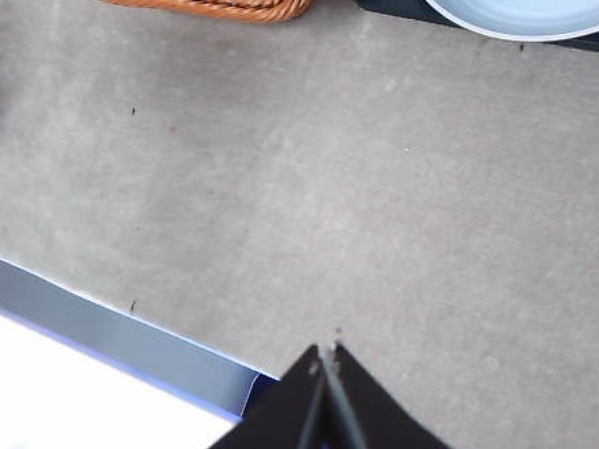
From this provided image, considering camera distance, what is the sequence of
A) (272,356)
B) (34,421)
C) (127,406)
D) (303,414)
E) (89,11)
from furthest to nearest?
(89,11)
(34,421)
(127,406)
(272,356)
(303,414)

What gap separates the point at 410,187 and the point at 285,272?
10.3 cm

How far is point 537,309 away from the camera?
35.1cm

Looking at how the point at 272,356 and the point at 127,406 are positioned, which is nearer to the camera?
the point at 272,356

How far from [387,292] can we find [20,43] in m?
0.412

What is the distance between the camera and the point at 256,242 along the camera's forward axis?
1.425 feet

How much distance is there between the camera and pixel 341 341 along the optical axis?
0.395 m

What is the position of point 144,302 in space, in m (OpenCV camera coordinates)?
(-0.117, 0.059, 0.462)

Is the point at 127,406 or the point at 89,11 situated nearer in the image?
the point at 127,406

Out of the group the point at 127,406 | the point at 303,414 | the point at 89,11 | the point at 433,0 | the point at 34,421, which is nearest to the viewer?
the point at 303,414

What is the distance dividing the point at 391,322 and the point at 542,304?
92 millimetres

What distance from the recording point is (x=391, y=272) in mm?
390

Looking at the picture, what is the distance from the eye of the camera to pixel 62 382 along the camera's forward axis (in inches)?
18.99

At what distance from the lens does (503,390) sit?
34.9 centimetres

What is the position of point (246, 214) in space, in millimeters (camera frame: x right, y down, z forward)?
(-38, -7, 442)

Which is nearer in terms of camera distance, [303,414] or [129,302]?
[303,414]

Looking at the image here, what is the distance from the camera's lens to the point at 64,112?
1.748 feet

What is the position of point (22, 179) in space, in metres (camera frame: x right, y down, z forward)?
(-0.237, -0.039, 0.537)

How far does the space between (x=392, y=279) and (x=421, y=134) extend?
0.320ft

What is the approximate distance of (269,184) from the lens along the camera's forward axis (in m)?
0.439

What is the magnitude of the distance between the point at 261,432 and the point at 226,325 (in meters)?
0.346

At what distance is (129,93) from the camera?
0.508 meters

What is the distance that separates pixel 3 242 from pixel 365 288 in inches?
12.82
